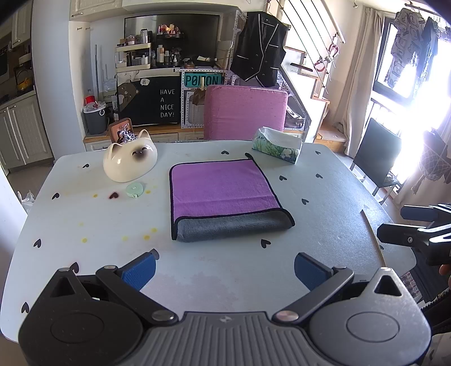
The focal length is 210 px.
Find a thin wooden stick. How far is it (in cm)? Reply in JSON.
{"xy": [365, 218], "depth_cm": 57.8}
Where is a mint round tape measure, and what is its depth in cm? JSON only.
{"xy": [134, 189], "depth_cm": 53.8}
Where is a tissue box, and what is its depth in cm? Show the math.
Position in the image: (281, 145)
Endpoints: (254, 136), (300, 152)
Apparent size = sqrt((300 - 254)**2 + (152 - 136)**2) = 49 px
True size ~ 17.6 cm
Distance = focal length * true size / apparent size = 210 * 17.6 / 49 = 75.4 cm
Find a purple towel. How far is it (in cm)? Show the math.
Position in the image: (207, 191)
Endpoints: (171, 203), (274, 193)
Apparent size = sqrt((274 - 171)**2 + (203 - 193)**2) = 103 px
True size ~ 29.2 cm
Distance = focal length * true size / apparent size = 210 * 29.2 / 103 = 59.5 cm
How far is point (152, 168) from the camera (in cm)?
63.3
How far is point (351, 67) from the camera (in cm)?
201.3
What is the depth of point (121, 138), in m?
0.542
